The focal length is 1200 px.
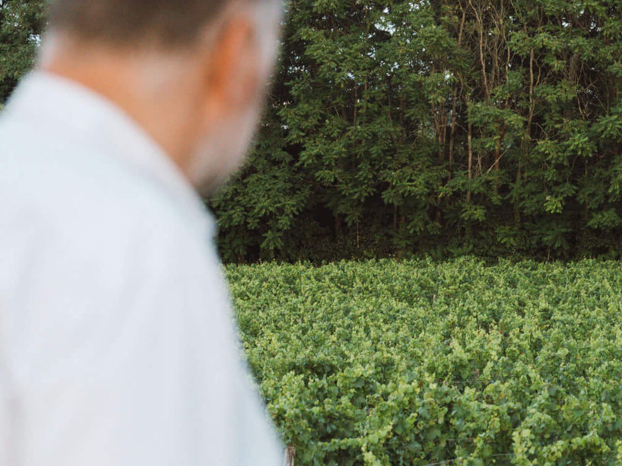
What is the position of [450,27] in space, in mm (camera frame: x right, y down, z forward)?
(4037, -5937, 34494)

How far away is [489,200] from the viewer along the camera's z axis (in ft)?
110

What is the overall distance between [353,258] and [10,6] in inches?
557

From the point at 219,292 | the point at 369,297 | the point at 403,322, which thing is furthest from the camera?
the point at 369,297

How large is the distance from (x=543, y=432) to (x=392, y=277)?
590 inches

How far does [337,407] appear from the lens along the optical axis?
930 cm

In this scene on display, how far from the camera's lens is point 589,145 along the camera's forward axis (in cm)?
3150

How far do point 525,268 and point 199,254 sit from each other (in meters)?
24.6

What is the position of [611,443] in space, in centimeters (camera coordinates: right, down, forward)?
(200, 141, 783)

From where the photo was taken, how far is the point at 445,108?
34.8 metres

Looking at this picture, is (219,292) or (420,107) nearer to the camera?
(219,292)

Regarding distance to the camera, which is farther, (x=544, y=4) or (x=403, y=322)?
(x=544, y=4)

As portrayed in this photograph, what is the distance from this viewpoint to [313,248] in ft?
119

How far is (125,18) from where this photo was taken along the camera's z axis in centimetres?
132

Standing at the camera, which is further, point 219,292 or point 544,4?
point 544,4

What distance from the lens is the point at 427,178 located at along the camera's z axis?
3338cm

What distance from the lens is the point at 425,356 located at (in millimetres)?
11588

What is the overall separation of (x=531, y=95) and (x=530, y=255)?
454 centimetres

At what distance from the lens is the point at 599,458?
7781 millimetres

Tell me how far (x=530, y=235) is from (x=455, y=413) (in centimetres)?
2530

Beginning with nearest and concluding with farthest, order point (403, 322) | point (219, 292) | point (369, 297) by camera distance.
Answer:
1. point (219, 292)
2. point (403, 322)
3. point (369, 297)

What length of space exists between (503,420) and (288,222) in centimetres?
2633

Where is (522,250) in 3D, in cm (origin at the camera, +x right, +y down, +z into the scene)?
(599, 49, 3367)
